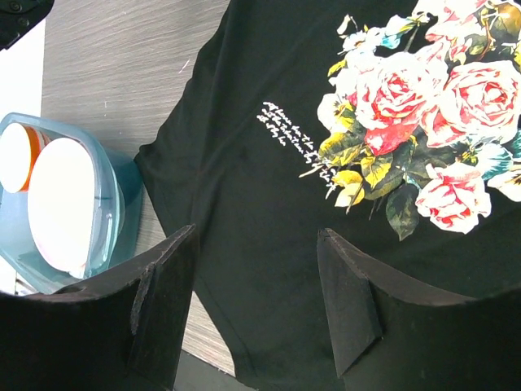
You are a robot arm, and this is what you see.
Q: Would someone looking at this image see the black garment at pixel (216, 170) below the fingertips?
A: No.
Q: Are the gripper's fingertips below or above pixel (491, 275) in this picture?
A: Above.
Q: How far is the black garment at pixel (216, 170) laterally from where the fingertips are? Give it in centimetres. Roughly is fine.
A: Left: 5 centimetres.
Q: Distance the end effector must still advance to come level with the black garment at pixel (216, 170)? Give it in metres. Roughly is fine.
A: About 0.18 metres.
